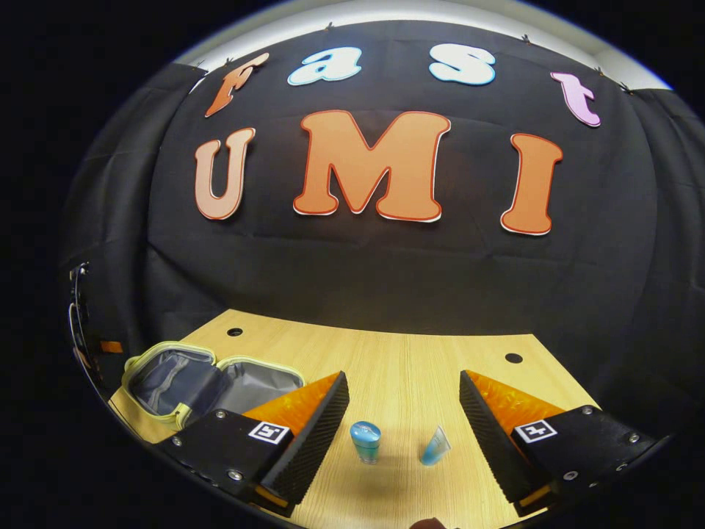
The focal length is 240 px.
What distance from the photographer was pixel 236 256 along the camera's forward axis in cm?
66.2

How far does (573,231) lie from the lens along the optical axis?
0.426 m

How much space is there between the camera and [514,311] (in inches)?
21.65

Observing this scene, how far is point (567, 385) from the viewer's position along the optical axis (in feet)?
1.179

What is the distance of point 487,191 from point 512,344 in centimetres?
51.3

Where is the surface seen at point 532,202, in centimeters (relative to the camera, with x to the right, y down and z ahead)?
(40.5, -18.0, 43.5)

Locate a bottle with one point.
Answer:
(366, 441)

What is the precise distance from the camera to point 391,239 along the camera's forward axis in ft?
1.795

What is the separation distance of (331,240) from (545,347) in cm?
76.1

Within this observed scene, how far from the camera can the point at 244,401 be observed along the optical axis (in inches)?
14.30

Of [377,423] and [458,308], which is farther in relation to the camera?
[458,308]

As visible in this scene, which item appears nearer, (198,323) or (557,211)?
(557,211)

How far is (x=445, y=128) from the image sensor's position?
42.4 cm

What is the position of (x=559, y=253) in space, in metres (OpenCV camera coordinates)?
(0.524, -0.051, 0.458)

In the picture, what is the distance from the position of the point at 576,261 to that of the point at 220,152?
1.063 m

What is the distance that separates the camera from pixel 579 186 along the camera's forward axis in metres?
0.380

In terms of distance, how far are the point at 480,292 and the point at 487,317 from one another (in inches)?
3.73

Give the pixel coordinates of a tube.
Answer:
[435,447]

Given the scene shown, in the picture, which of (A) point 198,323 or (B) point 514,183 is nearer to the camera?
(B) point 514,183
